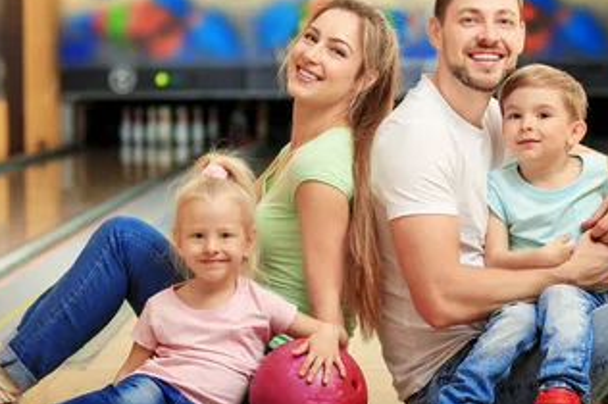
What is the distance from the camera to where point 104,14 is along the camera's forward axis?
1444 centimetres

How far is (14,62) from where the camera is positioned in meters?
13.4

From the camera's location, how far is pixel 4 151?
13.0m

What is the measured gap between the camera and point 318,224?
10.1 feet

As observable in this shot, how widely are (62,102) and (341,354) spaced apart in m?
12.3

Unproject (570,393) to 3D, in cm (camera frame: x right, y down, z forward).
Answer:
(47, 34, 290)

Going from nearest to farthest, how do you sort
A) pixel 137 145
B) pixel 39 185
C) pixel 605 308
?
pixel 605 308, pixel 39 185, pixel 137 145

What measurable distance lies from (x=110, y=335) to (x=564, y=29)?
10274 millimetres

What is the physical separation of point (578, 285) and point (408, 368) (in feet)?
1.20

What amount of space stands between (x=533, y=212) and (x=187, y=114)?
44.2ft

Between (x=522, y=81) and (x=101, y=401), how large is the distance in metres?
0.98

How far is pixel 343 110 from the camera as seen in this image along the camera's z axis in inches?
128

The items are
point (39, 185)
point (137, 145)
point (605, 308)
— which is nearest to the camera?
point (605, 308)

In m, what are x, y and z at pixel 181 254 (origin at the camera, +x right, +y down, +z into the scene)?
(-0.22, 0.10, 3.07)

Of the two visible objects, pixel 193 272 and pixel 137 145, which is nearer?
pixel 193 272

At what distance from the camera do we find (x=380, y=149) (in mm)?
3078

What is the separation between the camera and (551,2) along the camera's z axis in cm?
1439

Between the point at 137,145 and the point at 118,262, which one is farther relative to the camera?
the point at 137,145

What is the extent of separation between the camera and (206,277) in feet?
9.95

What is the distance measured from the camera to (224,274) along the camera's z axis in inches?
120

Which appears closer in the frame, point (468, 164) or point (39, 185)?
point (468, 164)

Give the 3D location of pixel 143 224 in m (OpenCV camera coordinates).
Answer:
(-0.31, 0.04, 3.22)

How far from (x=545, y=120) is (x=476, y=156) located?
0.15m
